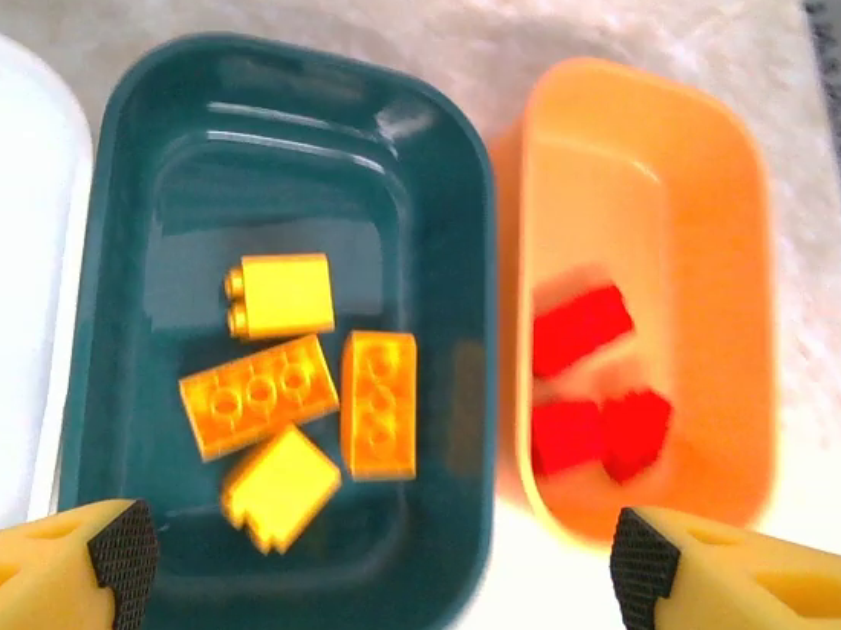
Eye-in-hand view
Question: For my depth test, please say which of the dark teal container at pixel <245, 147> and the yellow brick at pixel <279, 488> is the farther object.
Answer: dark teal container

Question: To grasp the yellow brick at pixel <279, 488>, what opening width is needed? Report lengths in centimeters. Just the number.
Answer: 4.2

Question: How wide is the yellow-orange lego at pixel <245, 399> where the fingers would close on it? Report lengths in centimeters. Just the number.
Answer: 3.4

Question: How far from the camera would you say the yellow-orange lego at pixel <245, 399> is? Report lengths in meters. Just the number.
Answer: 0.263

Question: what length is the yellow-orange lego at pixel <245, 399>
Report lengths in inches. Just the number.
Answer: 2.5

